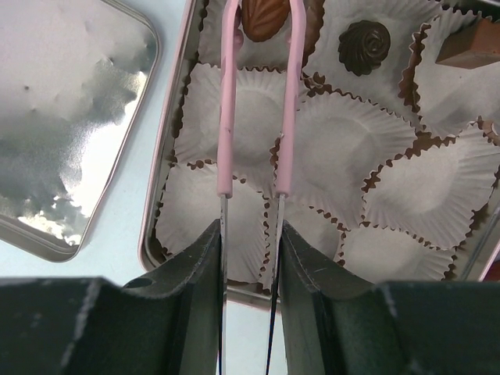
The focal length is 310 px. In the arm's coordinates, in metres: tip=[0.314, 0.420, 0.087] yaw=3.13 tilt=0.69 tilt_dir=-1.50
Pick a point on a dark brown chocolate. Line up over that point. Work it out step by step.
Dark brown chocolate: at (365, 42)
Going straight down, the gripper lands at: (255, 206)
Error right in the picture ≈ 0.060 m
Error up in the picture ≈ 0.092 m
Picture right, in the arm's axes = (cos(yaw), sin(yaw)) = (cos(3.13), sin(3.13)) = (-1.000, 0.012)
Picture up, in the arm's axes = (-sin(yaw), cos(yaw)) = (-0.012, -1.000)
Move = error right × picture right + error up × picture up = 0.060 × (-1.000, 0.012) + 0.092 × (-0.012, -1.000) = (-0.061, -0.091) m
New position = tip + move = (0.314, 0.420) + (-0.061, -0.091) = (0.253, 0.329) m
Length of the move = √((-0.061)² + (-0.091)²) = 0.110 m
Lined up before the move (within 0.02 m)? 0.110 ≥ 0.02, so no
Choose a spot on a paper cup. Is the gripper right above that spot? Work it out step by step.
Paper cup: at (426, 197)
Going straight down, the gripper lands at: (255, 206)
Error right in the picture ≈ 0.109 m
Error up in the picture ≈ 0.001 m
Picture right, in the arm's axes = (cos(yaw), sin(yaw)) = (cos(3.13), sin(3.13)) = (-1.000, 0.012)
Picture up, in the arm's axes = (-sin(yaw), cos(yaw)) = (-0.012, -1.000)
Move = error right × picture right + error up × picture up = 0.109 × (-1.000, 0.012) + 0.001 × (-0.012, -1.000) = (-0.109, 0.000) m
New position = tip + move = (0.314, 0.420) + (-0.109, 0.000) = (0.205, 0.420) m
Length of the move = √((-0.109)² + 0.000²) = 0.109 m
Lined up (within 0.02 m)? 0.109 ≥ 0.02, so no
